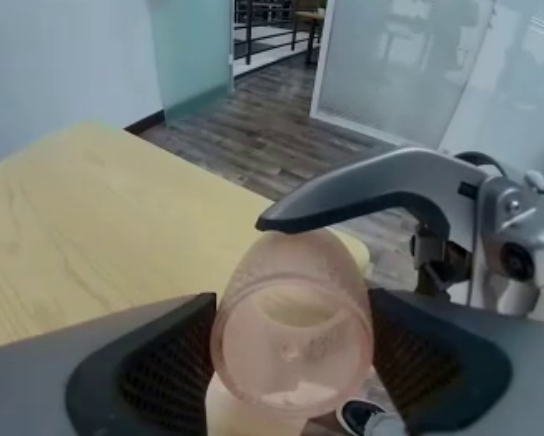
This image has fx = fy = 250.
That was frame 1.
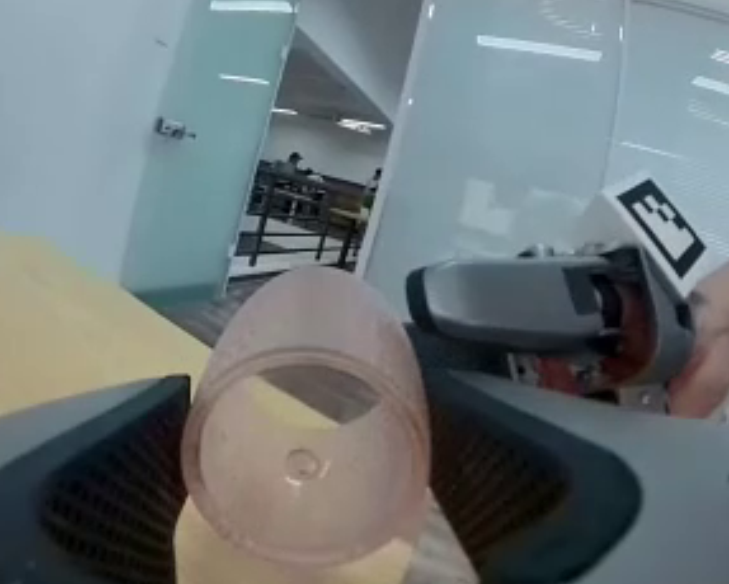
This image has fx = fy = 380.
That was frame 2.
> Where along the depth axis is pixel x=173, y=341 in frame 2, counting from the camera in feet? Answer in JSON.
{"answer_ft": 1}
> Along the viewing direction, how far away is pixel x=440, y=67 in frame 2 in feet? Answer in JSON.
{"answer_ft": 6}
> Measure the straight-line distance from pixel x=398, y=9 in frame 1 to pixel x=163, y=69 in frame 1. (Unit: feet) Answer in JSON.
{"answer_ft": 5}
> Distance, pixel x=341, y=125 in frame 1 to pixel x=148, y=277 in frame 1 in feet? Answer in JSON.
{"answer_ft": 7}
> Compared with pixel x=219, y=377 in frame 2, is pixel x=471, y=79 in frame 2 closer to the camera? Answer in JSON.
{"answer": false}
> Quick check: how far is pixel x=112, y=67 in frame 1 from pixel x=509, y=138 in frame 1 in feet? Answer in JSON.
{"answer_ft": 9}
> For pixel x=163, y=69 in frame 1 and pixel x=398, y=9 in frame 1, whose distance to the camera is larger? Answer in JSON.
{"answer": "pixel x=163, y=69 in frame 1"}
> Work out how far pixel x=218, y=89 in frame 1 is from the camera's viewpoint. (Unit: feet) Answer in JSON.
{"answer_ft": 7}
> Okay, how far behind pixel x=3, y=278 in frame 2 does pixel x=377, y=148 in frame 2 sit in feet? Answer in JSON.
{"answer_ft": 12}
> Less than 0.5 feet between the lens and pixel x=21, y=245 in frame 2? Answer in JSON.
{"answer": false}
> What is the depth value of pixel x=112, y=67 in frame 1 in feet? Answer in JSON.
{"answer_ft": 4}
